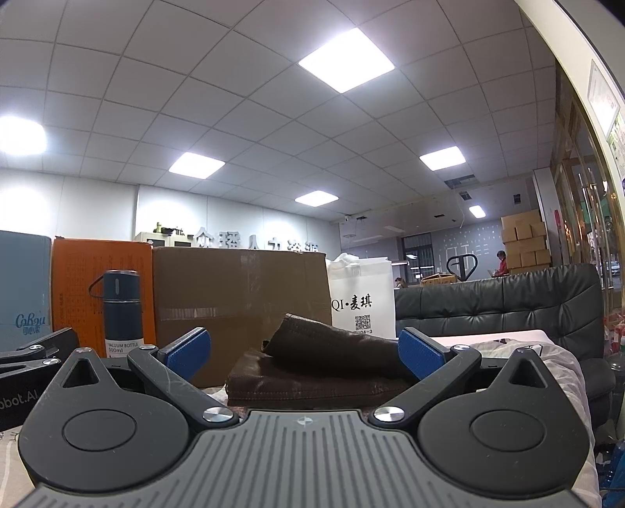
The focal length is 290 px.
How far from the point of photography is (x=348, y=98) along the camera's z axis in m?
2.360

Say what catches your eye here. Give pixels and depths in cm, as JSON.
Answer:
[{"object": "brown cardboard box", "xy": [241, 301], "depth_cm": 58.4}, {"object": "white paper bag", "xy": [361, 301], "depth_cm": 80.0}, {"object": "black sofa", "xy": [503, 312], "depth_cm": 132.4}, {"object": "dark brown garment", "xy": [324, 367], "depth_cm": 28.8}]

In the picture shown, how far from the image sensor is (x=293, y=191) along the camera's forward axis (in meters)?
4.619

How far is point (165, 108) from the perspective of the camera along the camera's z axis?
220.9 cm

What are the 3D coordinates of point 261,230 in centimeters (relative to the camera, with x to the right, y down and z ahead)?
(-74.0, -51.3, 507.7)

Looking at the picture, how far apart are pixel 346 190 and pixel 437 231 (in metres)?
2.327

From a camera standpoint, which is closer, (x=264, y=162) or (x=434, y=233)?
(x=264, y=162)

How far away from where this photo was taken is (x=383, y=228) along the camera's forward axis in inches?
222.88

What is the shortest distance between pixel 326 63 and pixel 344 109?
0.714 m

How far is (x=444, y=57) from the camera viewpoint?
1700 mm

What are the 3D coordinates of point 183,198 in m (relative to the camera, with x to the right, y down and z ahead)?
(-1.828, -0.940, 4.128)

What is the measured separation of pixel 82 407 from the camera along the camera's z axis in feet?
0.153

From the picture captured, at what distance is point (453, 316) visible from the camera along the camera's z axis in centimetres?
157.9

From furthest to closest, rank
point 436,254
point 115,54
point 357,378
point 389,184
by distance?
point 436,254
point 389,184
point 115,54
point 357,378

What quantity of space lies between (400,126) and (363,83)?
86.6 centimetres

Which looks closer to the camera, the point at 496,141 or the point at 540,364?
the point at 540,364

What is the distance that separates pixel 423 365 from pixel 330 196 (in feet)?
16.253

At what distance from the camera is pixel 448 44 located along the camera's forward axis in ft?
5.055
